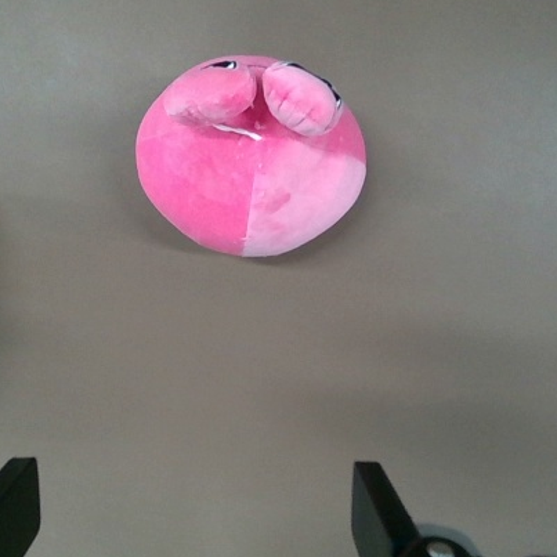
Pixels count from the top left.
1. Say how the jaws should travel, in their own frame, to arrive at the plush seen at <250, 147>. Give it in cm.
That's 2.3 centimeters to the right, 12.8 centimeters up and 22.9 centimeters forward.
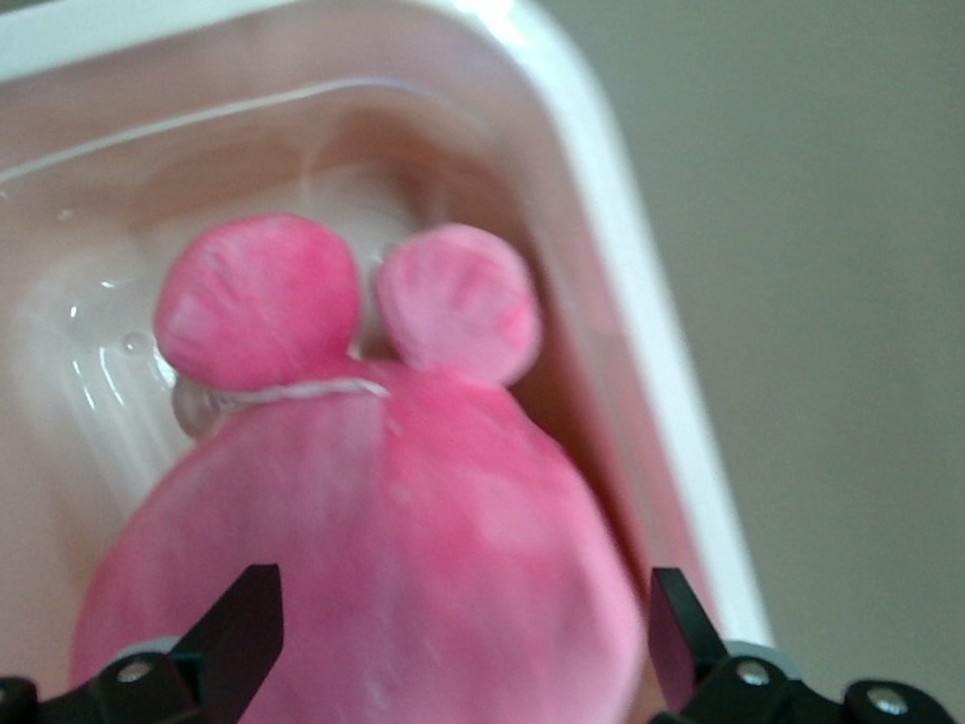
2. Say how the jaws should travel, in their own frame, to arrive at the plush seen at <462, 608>. Give it in cm.
That's 0.4 centimeters to the left, 1.4 centimeters down and 1.3 centimeters forward.
